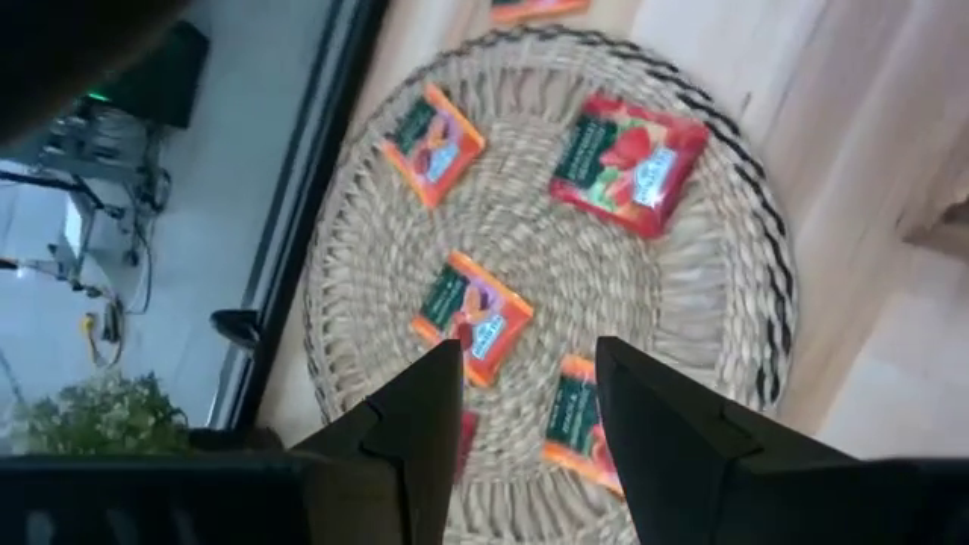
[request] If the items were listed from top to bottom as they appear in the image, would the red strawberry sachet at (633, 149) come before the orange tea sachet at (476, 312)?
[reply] yes
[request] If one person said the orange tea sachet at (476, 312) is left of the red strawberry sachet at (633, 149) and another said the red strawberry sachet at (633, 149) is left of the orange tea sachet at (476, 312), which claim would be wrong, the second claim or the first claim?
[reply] the second claim
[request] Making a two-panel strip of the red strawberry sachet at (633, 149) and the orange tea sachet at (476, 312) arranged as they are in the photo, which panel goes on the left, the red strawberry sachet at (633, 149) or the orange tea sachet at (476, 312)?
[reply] the orange tea sachet
